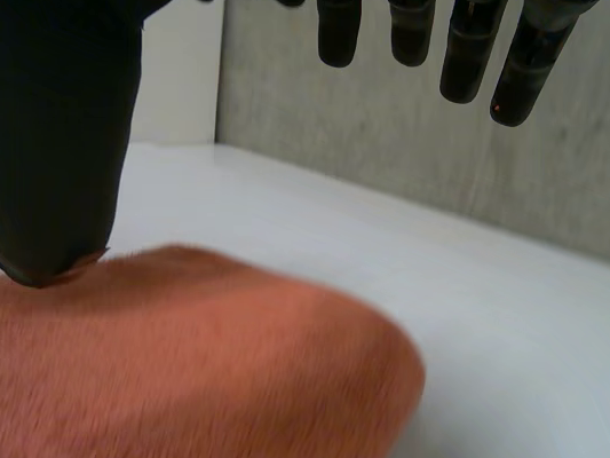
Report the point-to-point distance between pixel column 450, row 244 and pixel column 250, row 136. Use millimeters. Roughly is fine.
534 millimetres
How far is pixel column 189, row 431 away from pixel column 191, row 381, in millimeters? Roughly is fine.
22 millimetres
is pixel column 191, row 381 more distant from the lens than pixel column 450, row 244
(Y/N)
N
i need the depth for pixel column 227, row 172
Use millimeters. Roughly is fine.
732 millimetres
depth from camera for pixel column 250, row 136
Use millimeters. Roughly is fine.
941 millimetres
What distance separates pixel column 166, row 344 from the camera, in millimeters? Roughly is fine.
205 millimetres
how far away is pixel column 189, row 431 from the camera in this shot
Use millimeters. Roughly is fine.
165 millimetres
